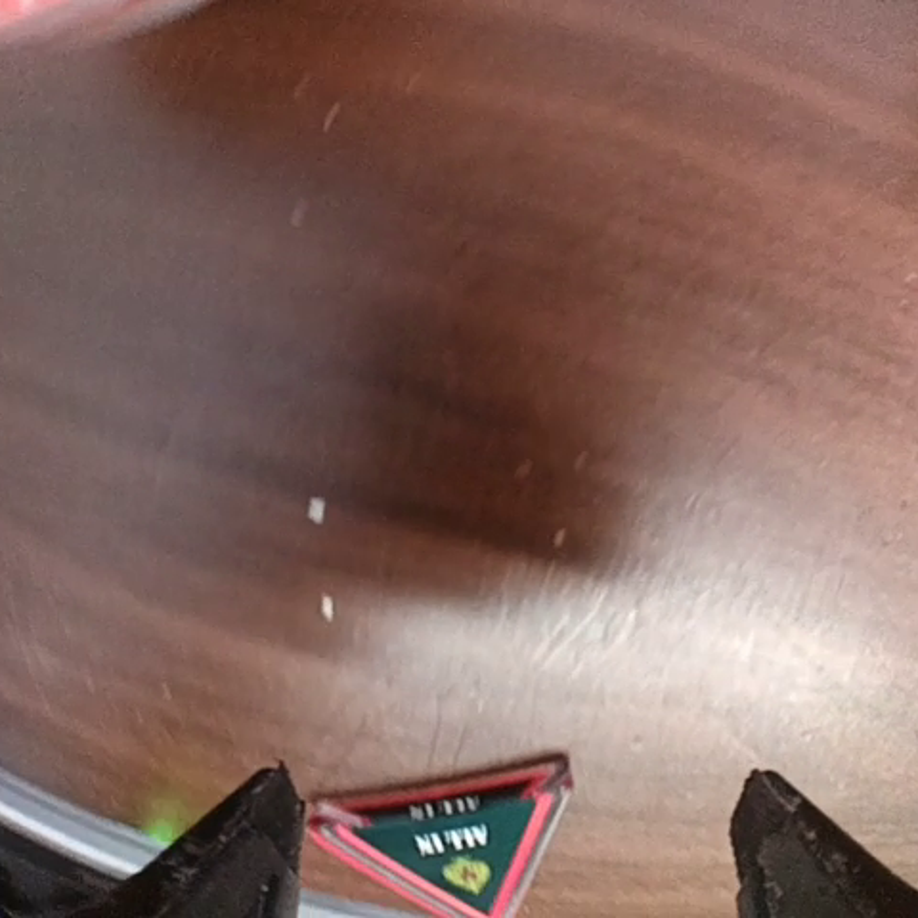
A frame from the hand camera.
Q: Lateral shift needed to align the end effector with the flat triangle near 458,834?
A: 1.5 cm left
Q: How far ahead along the tool axis is the flat triangle near 458,834 from the TCP?
A: 3.4 cm
